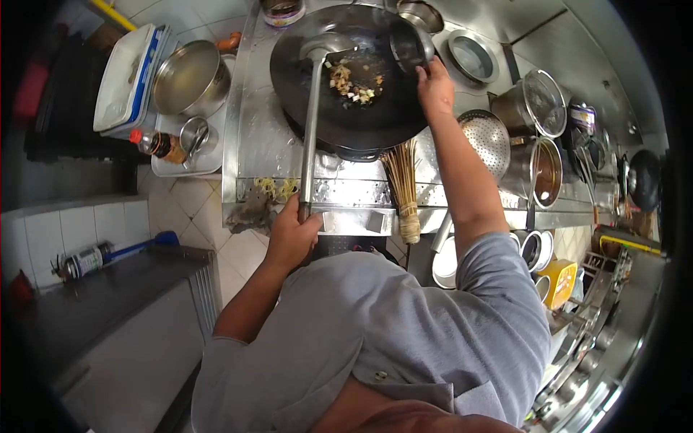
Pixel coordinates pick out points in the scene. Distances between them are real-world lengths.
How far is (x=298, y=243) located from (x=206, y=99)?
565 millimetres

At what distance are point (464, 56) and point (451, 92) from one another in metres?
0.60

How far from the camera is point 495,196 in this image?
293 mm

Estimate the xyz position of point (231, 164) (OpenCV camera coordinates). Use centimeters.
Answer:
(-32.3, -12.7, 62.0)

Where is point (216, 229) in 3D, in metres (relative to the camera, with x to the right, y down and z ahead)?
(-0.811, 0.158, 1.336)

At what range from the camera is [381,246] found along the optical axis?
1381mm

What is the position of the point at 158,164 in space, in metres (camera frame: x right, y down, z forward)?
(-0.674, -0.157, 0.625)

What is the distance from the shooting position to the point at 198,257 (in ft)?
4.02

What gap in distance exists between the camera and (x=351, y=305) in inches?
10.56

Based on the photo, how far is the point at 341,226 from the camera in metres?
0.62

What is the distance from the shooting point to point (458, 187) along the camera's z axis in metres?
0.33

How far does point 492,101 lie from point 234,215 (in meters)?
0.97

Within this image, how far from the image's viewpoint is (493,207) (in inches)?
11.41

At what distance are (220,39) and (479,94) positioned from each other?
1.24 metres

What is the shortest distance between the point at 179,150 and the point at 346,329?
0.71 metres

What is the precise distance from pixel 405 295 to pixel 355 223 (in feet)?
1.20

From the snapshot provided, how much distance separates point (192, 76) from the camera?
482 millimetres

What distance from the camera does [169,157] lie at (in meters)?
0.52

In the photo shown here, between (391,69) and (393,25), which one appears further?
(391,69)
